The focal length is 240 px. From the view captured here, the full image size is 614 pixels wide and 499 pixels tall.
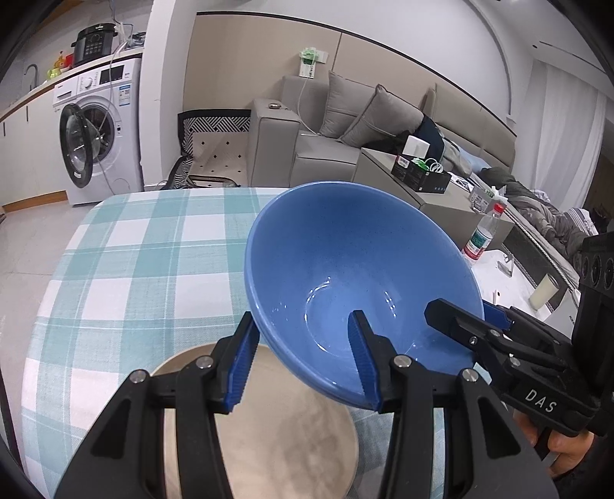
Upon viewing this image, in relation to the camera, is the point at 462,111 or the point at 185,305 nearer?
the point at 185,305

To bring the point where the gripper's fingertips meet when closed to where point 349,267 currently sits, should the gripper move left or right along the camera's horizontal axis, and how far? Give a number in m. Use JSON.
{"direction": "right", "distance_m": 0.039}

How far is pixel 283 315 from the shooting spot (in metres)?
0.15

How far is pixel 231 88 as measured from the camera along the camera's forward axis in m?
1.28

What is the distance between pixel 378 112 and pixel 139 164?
1.39 meters

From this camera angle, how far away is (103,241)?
0.30m

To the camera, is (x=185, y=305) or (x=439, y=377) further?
(x=185, y=305)

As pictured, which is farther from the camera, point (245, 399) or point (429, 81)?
point (429, 81)

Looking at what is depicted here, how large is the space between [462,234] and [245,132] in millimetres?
1543

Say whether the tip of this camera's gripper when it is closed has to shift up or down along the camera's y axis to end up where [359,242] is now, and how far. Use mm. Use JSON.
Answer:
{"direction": "up", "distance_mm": 46}

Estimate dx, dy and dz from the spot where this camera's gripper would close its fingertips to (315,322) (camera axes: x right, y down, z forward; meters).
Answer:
(0.008, 0.016, 0.041)

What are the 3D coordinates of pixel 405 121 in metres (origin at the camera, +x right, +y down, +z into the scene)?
(0.604, -0.803, 1.162)

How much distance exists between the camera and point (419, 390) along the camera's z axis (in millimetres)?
60

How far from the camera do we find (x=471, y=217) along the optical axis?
2.159ft

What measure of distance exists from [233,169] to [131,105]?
2.968 feet

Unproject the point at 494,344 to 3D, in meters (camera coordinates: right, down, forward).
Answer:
(0.101, 0.047, 0.088)

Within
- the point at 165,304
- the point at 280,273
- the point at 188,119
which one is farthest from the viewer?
the point at 188,119

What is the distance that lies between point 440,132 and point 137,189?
6.415 feet

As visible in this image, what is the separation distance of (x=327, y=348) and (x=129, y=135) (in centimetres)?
135.9

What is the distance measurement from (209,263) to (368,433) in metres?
0.31

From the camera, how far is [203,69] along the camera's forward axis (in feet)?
3.68

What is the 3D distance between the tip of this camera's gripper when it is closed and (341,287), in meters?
0.07

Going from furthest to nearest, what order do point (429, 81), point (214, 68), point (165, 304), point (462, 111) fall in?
point (462, 111)
point (429, 81)
point (214, 68)
point (165, 304)

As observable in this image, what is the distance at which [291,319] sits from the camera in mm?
157

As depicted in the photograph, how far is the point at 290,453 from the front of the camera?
163mm

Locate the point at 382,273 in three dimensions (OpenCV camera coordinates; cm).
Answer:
(6.9, 1.6, 20.4)

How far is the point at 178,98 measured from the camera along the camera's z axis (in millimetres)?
1111
